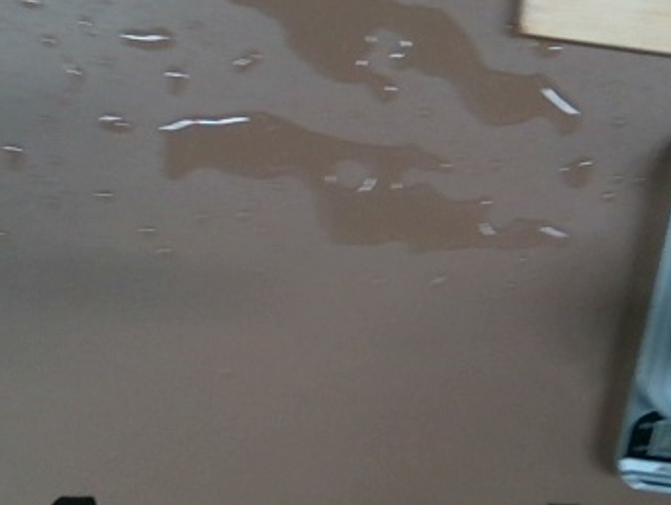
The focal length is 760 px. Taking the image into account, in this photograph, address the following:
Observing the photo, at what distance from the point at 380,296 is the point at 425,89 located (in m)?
0.12

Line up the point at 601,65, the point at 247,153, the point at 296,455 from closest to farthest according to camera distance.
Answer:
the point at 601,65, the point at 247,153, the point at 296,455

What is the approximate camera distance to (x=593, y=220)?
0.41 metres

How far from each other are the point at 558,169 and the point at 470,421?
15.6cm

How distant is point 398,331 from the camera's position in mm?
435

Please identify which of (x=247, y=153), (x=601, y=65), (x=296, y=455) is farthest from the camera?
(x=296, y=455)

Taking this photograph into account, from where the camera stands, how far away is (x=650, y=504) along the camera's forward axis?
448 millimetres

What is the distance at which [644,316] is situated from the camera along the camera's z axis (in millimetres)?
419

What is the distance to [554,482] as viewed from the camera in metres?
0.45

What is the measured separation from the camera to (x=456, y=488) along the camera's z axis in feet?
1.50

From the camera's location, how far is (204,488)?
0.47 metres

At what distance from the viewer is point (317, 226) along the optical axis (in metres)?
0.42

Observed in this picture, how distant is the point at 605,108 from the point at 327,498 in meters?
0.28

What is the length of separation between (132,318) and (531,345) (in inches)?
9.13

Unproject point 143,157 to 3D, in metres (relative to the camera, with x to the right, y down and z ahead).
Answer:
(-0.105, -0.052, 0.423)

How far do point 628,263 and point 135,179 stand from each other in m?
0.28

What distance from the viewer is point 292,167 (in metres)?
0.42

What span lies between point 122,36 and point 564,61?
0.23 meters

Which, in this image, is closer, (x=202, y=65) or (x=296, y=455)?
(x=202, y=65)

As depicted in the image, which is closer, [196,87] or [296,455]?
[196,87]

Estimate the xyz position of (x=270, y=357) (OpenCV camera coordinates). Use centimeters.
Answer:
(-3.7, 6.1, 44.7)

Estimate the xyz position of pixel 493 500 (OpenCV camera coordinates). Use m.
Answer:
(0.097, 0.151, 0.457)

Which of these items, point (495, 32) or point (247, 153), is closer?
point (495, 32)
